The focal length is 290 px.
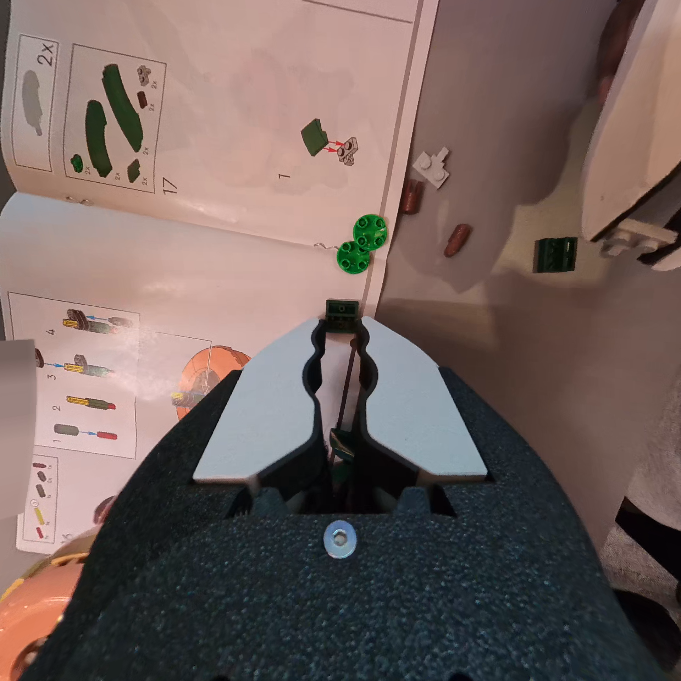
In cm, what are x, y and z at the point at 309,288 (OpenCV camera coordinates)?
(-1.6, -2.6, 14.2)

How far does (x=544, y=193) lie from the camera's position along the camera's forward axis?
138 millimetres

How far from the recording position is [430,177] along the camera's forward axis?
134 millimetres

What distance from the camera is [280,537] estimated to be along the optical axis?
0.050 m

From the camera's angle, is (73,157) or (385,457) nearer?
(385,457)

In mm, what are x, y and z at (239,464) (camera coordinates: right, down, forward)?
(-23, 29, 66)

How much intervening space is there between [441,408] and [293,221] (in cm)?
10.8

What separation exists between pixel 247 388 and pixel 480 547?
6.8 cm

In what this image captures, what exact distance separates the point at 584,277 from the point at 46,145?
262mm

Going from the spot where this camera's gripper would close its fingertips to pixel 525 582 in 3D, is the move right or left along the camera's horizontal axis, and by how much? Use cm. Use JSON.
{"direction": "right", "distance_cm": 2.8}

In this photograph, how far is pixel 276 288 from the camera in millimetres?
142

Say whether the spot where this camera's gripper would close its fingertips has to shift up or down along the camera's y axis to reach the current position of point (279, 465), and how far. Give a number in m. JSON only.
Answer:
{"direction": "down", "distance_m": 0.038}

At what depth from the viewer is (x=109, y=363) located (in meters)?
0.148

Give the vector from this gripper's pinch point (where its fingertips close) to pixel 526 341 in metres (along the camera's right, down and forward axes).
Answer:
(0.098, 0.009, 0.006)

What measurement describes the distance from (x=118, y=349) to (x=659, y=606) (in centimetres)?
49.2

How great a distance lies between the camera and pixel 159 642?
3.9cm

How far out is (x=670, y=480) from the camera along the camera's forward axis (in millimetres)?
190

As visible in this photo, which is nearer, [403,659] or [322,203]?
[403,659]

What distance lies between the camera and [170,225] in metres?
0.137

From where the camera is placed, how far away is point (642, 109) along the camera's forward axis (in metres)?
0.068

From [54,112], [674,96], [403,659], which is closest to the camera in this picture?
[403,659]

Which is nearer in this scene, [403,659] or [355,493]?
[403,659]

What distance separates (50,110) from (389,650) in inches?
8.49

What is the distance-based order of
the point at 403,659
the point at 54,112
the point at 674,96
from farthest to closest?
the point at 54,112 → the point at 674,96 → the point at 403,659

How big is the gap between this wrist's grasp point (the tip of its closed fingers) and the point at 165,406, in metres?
0.104

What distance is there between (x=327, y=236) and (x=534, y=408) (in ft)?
0.475

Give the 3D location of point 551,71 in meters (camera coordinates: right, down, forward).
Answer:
(0.095, -0.121, 0.128)
